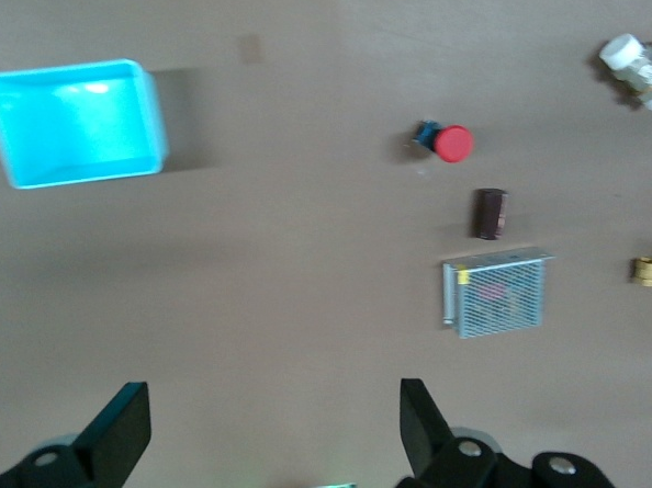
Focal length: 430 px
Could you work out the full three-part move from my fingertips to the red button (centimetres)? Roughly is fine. Right: 16 cm, then up: 13 cm, then forward: 28 cm.
